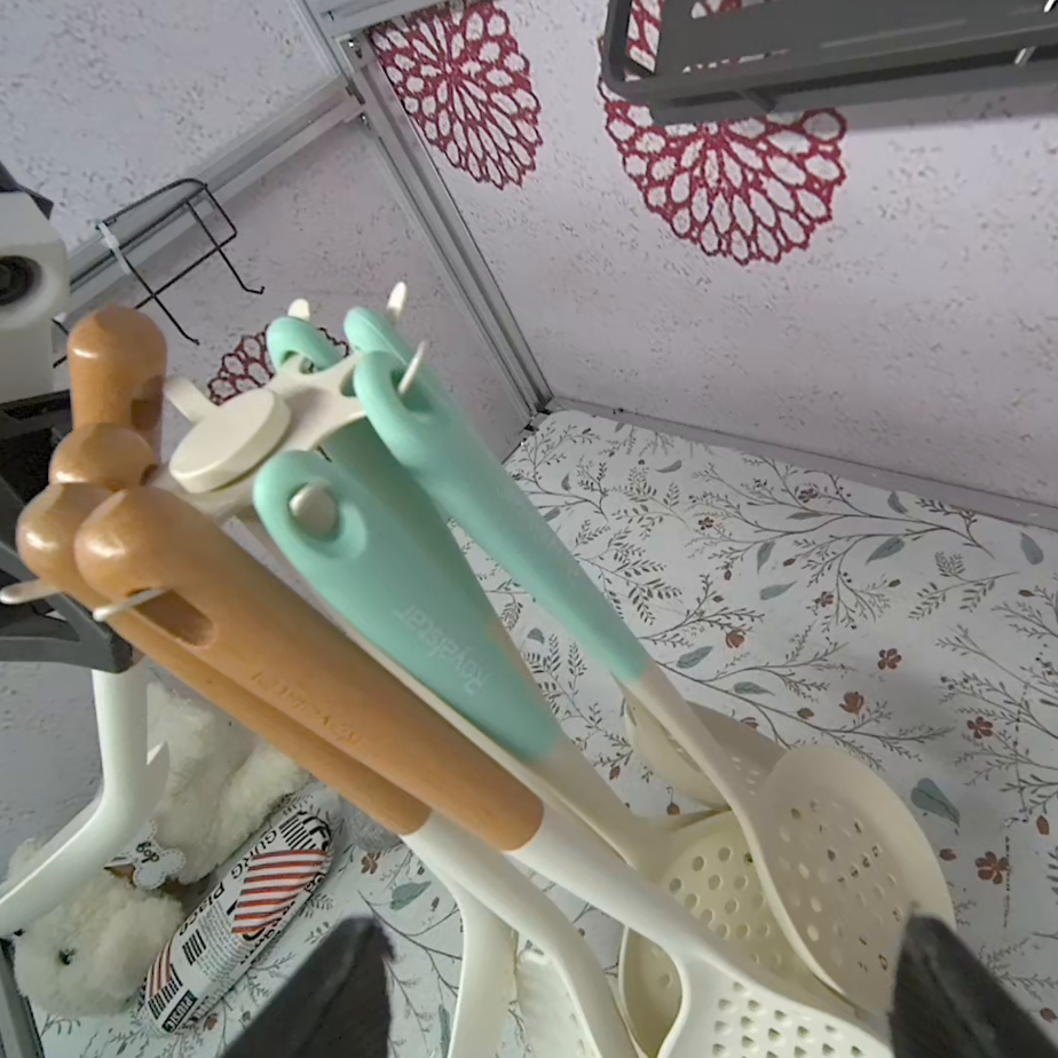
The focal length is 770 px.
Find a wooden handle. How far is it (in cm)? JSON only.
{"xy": [148, 544], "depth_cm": 14.7}
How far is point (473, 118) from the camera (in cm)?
71.9
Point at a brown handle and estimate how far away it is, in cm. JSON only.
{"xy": [64, 505], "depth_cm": 15.5}
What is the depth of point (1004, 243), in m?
0.490
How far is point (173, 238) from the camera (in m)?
0.662
